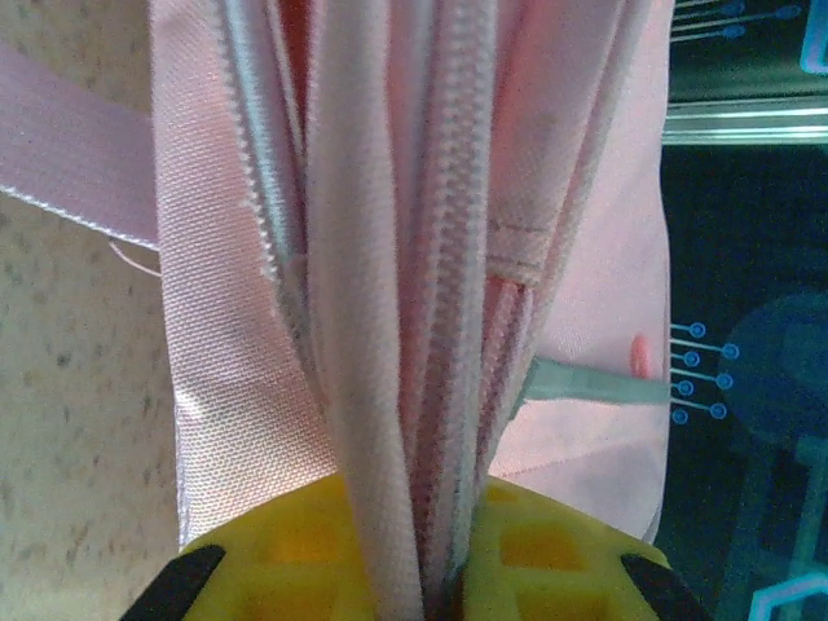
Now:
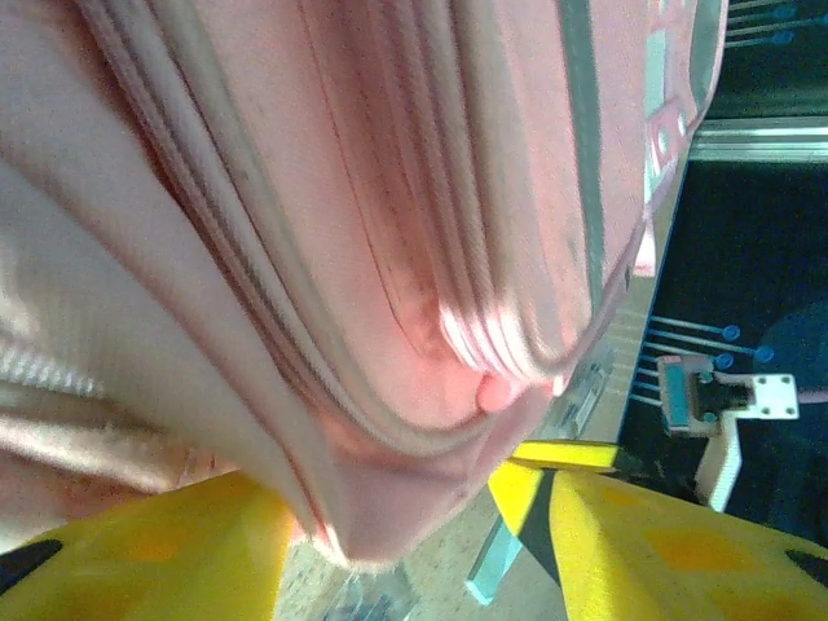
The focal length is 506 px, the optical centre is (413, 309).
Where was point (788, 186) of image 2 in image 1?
[750, 172]
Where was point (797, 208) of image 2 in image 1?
[760, 196]
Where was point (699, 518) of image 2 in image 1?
on the gripper
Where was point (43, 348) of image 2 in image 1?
out of view
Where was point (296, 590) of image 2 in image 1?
out of view
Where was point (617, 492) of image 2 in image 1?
on the gripper
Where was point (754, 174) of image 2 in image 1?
[716, 158]
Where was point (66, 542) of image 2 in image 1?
on the gripper
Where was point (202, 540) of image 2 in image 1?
on the gripper
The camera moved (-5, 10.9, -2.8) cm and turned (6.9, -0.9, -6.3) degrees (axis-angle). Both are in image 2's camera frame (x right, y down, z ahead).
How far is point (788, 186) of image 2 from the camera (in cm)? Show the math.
Same point in image 1: (750, 172)
Lens distortion: small
Without the rotation = (750, 172) rotated by (-6.9, 0.9, 6.3) degrees = (764, 272)
Disparity in y = 272 − 186 = 86 px
Pixels from centre = 272 − 309 = -37 px
Depth = (focal length × move down − pixels from centre × move ahead) / disparity = (506 × 10.9 − (-37) × (-2.8)) / 86 = (5515.4 − 103.6) / 86 = 5411.8 / 86 = 62.9 cm
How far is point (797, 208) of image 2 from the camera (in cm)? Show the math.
Same point in image 1: (760, 196)
Lens distortion: small
Without the rotation = (760, 196) rotated by (-6.9, 0.9, 6.3) degrees = (773, 296)
Disparity in y = 296 − 208 = 88 px
Pixels from centre = 296 − 309 = -13 px
Depth = (focal length × move down − pixels from centre × move ahead) / disparity = (506 × 10.9 − (-13) × (-2.8)) / 88 = (5515.4 − 36.4) / 88 = 5479 / 88 = 62.3 cm
